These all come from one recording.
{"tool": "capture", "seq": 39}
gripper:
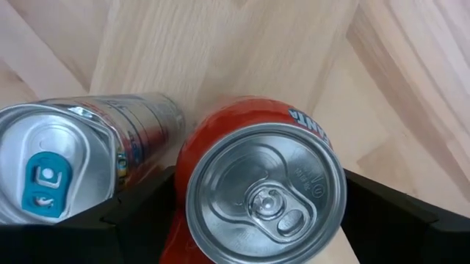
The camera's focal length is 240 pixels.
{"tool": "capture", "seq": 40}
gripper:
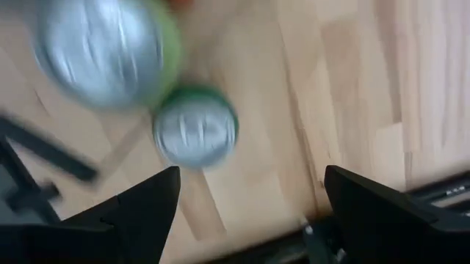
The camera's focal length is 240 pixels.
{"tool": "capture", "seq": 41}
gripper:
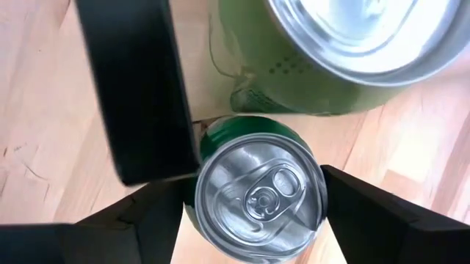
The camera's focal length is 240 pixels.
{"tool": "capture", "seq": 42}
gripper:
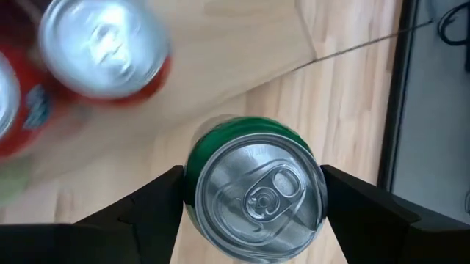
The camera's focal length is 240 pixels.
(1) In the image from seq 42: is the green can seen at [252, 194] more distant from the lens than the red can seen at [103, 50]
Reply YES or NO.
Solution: NO
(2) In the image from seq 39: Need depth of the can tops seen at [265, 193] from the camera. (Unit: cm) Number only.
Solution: 8.4
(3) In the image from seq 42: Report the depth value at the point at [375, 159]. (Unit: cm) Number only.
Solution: 43.6
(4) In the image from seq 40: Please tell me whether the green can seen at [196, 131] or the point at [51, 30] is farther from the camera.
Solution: green can seen at [196, 131]
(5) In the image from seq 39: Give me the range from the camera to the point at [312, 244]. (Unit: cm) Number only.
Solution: 8.8
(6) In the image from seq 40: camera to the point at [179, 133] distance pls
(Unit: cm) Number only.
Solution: 16.1
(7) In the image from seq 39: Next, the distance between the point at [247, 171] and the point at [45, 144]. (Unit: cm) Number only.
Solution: 7.3
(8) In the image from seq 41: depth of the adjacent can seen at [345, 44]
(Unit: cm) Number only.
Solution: 4.4
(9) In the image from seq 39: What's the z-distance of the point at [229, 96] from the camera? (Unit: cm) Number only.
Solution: 21.4
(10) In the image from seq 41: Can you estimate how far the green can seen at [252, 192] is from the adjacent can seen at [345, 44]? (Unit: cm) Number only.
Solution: 6.0
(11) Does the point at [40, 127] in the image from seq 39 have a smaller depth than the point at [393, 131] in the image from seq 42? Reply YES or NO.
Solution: YES
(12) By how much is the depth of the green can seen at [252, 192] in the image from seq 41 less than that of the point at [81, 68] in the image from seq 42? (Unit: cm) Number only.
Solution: 2.3
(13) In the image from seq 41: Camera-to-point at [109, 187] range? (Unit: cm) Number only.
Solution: 19.5
